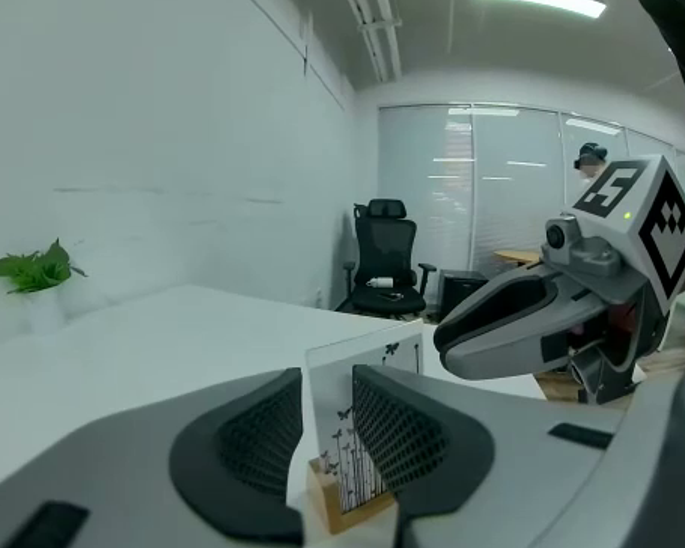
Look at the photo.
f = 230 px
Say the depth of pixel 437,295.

7.8 feet

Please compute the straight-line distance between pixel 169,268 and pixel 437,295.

7.8 feet

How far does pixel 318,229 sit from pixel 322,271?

1.1 feet

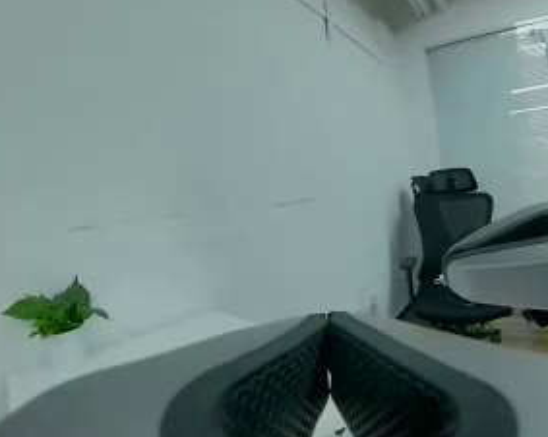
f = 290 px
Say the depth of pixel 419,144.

7.1 feet

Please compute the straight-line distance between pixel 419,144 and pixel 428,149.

0.3 feet

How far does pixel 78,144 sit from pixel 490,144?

8.1 feet

